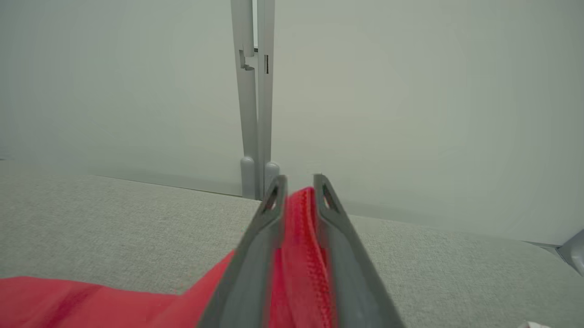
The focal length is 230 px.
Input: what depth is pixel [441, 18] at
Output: 0.366 metres or so.
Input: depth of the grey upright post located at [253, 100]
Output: Maybe 0.510 metres.
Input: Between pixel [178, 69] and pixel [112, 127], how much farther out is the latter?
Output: It's 0.121 metres deeper.
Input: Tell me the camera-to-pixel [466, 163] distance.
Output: Pixel [466, 163] sits about 0.515 metres away.
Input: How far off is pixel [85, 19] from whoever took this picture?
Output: It's roughly 0.452 metres from the lens.
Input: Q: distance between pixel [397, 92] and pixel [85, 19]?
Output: Just about 0.670 metres.
